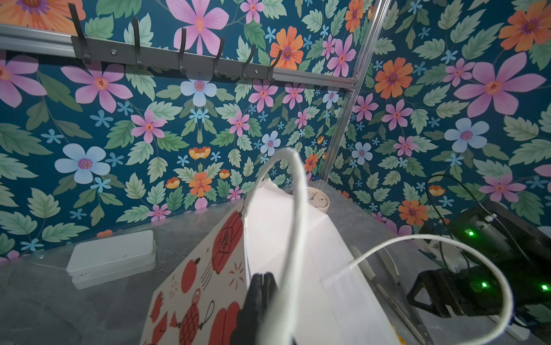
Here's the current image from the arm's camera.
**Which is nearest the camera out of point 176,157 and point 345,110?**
point 176,157

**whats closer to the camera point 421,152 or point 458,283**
point 458,283

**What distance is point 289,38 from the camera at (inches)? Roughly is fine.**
21 inches

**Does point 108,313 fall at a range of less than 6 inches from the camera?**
no

